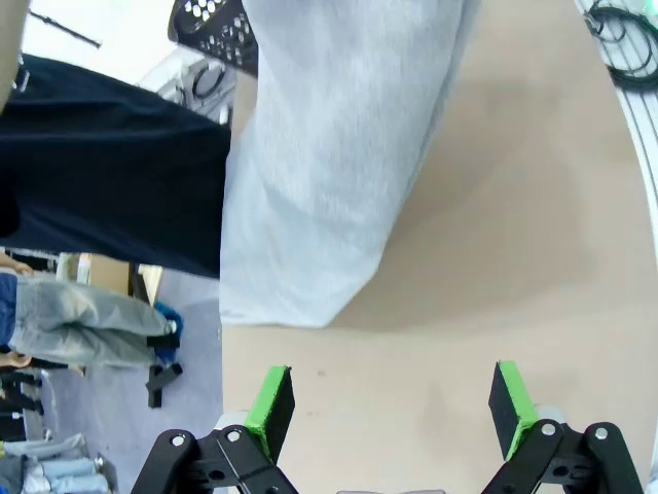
Is the spot at pixel (147, 322) further away from the camera than the spot at pixel (527, 440)? True or false?
true
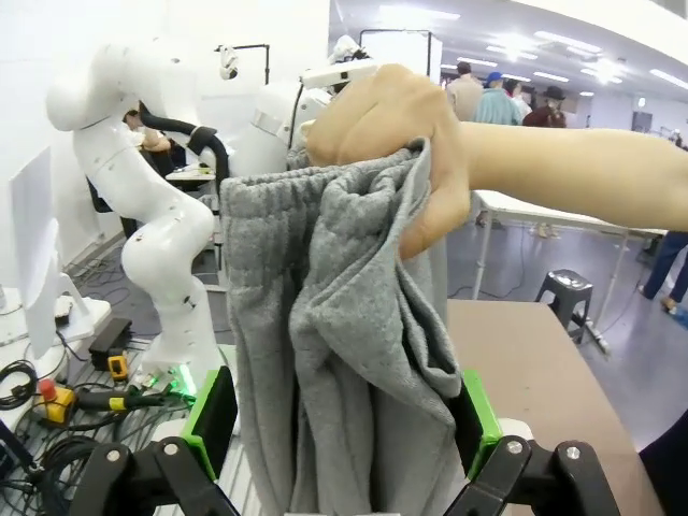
Is the spot at pixel (577, 341) further away from the camera than the spot at pixel (120, 340)? True or false?
true
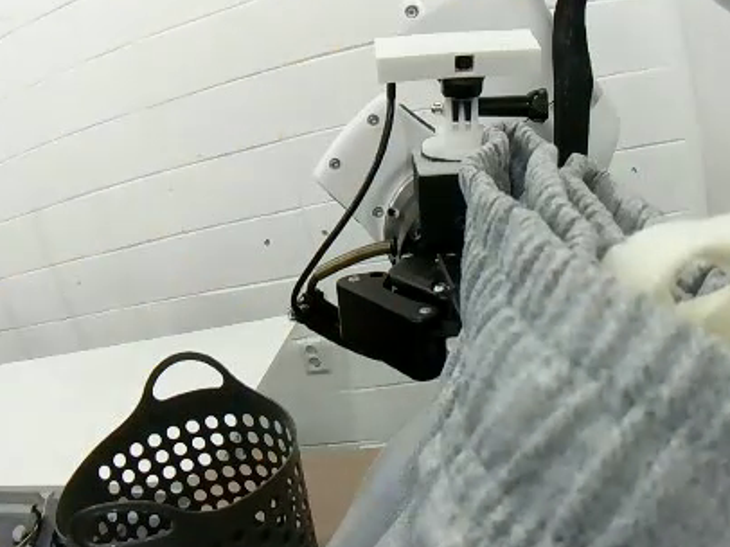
Is the spot at pixel (11, 96) further away from the camera than the spot at pixel (525, 475)? True or false?
true
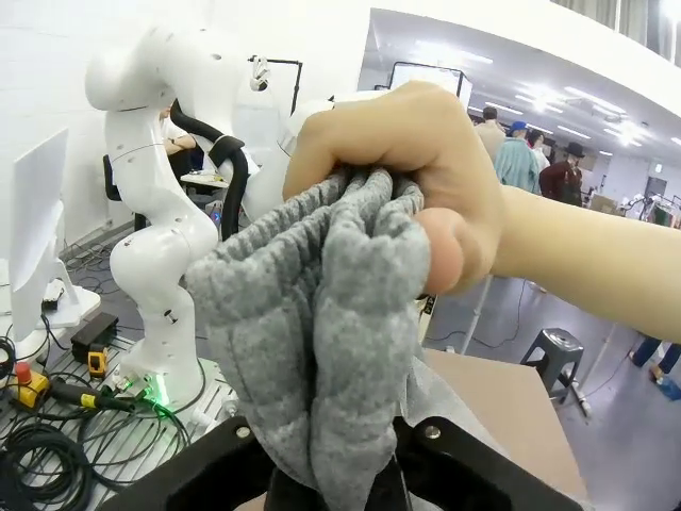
Is the spot at pixel (565, 84) further away from the camera than the spot at pixel (254, 329)? True or false?
true
